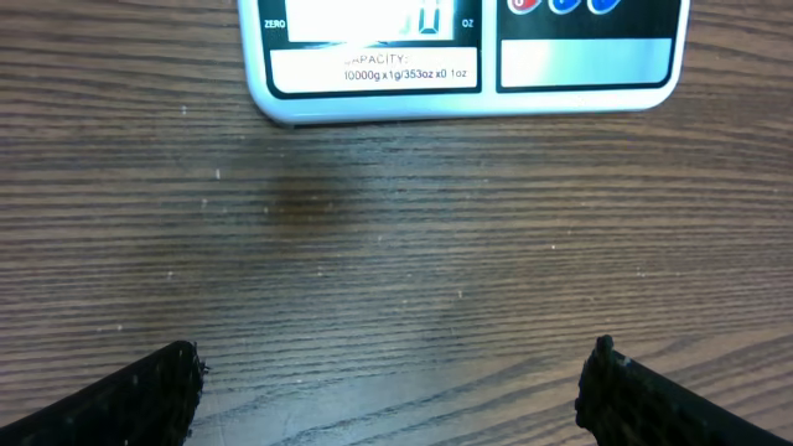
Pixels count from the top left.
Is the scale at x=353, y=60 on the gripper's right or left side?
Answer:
left
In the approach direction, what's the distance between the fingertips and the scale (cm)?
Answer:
6.3
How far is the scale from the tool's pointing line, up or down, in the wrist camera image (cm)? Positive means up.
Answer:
6.3
